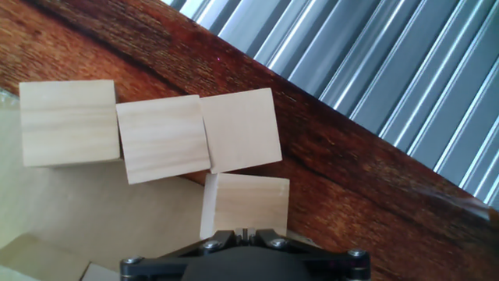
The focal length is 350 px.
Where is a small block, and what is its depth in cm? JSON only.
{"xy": [239, 112], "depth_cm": 27.6}
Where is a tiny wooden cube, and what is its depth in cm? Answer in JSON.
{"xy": [68, 108], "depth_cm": 24.4}
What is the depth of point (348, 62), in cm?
36.2
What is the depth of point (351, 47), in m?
0.362
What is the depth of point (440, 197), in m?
0.390
